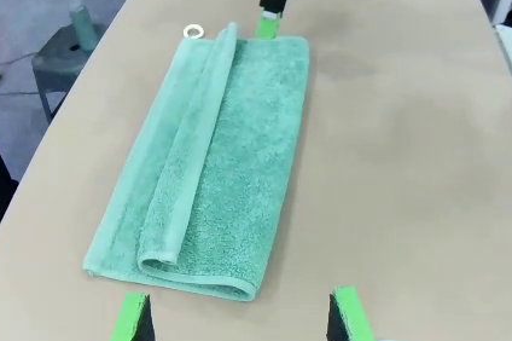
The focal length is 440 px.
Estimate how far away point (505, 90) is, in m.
0.511
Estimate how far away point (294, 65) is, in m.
0.527
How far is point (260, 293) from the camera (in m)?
0.373
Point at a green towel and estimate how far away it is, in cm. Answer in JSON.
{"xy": [195, 208], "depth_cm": 41.9}
